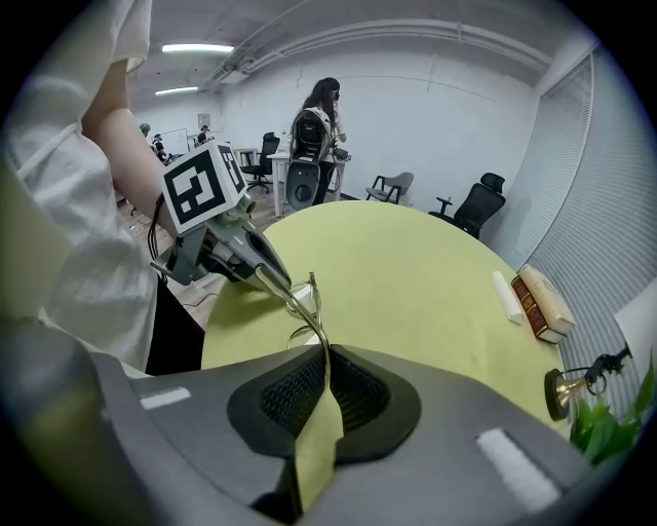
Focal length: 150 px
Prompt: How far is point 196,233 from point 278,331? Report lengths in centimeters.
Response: 14.6 centimeters

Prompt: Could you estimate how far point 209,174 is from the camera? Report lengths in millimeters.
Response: 98 millimeters

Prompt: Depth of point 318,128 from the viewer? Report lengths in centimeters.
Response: 95.9 centimeters

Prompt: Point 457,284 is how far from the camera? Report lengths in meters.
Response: 0.303 meters

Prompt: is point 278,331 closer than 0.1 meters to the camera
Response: nope

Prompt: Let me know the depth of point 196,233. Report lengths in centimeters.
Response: 11.4 centimeters

